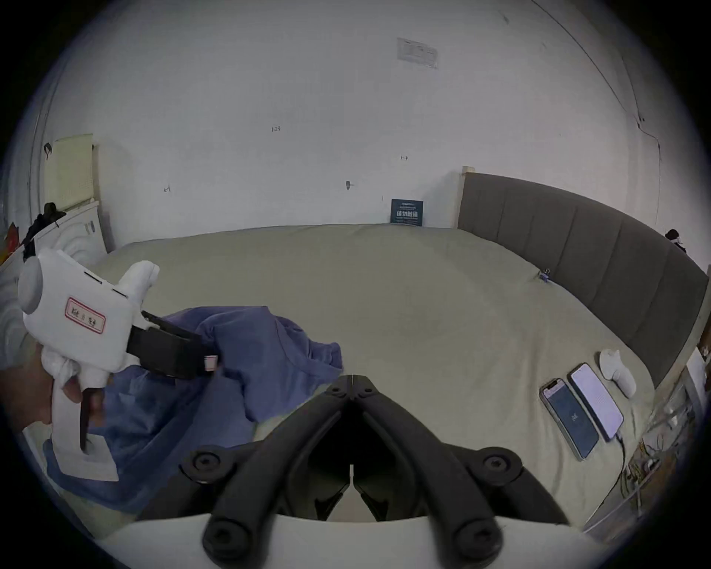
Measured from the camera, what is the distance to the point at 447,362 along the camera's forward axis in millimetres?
272

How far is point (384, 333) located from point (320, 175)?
84.2 cm

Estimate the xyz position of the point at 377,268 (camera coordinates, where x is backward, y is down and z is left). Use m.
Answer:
(-0.524, -0.042, -0.056)

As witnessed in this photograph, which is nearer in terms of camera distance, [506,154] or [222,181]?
[222,181]

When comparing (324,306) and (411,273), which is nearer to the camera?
(324,306)

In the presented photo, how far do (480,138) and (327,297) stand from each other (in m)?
1.225

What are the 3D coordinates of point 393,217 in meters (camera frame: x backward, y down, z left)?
(-1.038, -0.347, -0.193)

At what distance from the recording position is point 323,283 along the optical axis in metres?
0.452

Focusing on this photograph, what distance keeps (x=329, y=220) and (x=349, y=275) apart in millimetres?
605

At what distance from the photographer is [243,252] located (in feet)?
1.976

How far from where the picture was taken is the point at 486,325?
13.11 inches

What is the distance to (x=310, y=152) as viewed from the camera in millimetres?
826

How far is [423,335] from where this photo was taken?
32.0 cm

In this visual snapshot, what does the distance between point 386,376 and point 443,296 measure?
0.234 meters

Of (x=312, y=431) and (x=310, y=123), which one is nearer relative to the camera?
(x=312, y=431)

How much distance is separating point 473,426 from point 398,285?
0.318 m

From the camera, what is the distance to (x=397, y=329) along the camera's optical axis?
13.06 inches

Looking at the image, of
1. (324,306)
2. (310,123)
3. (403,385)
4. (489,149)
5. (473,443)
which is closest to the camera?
(473,443)

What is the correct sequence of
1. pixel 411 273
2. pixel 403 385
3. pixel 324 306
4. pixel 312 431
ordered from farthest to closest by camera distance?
pixel 411 273 → pixel 324 306 → pixel 403 385 → pixel 312 431

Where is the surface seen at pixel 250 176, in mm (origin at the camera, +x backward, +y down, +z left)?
(-828, -509, 497)

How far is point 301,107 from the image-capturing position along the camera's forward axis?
0.709 metres

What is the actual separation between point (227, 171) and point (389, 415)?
1123 millimetres

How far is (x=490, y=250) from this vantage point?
646mm
